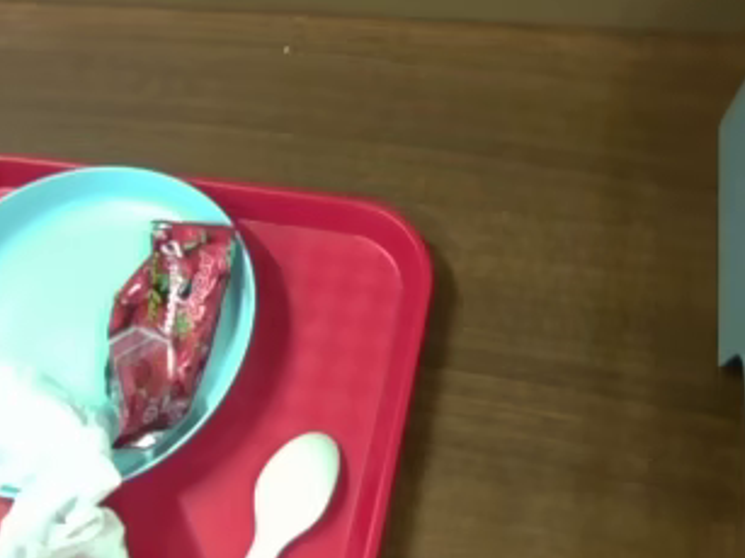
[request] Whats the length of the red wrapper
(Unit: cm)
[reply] 11.6 cm
